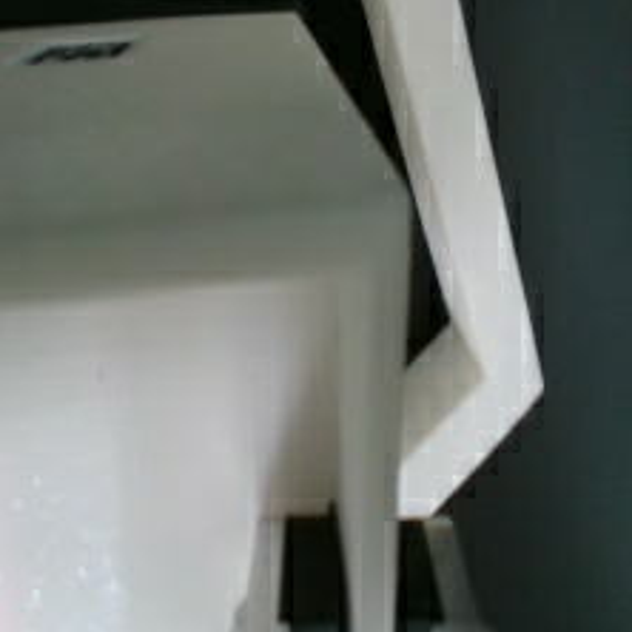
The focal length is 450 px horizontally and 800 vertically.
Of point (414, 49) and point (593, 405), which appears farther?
point (593, 405)

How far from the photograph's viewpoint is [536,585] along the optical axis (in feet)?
0.803

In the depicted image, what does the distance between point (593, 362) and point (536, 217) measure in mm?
59

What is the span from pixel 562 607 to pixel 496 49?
0.184 metres

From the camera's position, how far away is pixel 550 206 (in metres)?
0.193

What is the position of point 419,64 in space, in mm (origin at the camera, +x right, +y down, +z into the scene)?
(33, -45, 143)

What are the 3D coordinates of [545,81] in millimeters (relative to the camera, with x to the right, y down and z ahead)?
(91, -53, 179)

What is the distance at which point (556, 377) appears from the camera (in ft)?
0.704

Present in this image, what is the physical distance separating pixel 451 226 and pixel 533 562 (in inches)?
5.54

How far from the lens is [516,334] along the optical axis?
0.570 ft

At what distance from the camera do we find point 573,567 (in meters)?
0.247

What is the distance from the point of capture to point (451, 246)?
6.34 inches

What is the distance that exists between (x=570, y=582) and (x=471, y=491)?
0.079 metres

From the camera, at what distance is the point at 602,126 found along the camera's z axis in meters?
0.188

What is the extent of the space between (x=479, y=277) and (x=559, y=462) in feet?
0.332

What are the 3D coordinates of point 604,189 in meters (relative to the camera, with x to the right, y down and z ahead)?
(0.126, -0.031, 0.196)

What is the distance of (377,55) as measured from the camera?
164 mm

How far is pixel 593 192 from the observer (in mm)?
195

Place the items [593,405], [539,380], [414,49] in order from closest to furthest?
[414,49] → [539,380] → [593,405]

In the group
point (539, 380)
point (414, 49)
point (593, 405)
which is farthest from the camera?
point (593, 405)

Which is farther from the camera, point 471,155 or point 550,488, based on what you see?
point 550,488

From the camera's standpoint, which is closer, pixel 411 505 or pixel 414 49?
pixel 414 49

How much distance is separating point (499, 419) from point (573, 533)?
9.7 cm
